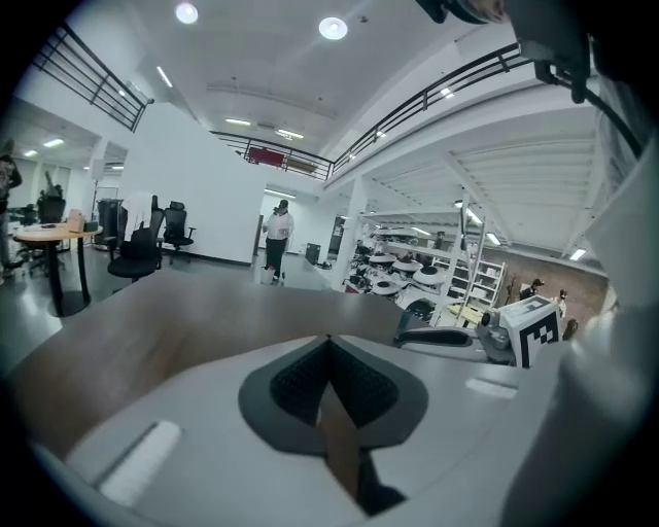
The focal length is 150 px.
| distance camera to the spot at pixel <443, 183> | 2416 mm |
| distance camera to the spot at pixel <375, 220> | 2912 mm |
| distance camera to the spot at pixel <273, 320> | 436 mm |
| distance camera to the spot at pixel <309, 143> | 6849 mm |
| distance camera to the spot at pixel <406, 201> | 3819 mm |
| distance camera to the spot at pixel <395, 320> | 618 mm |
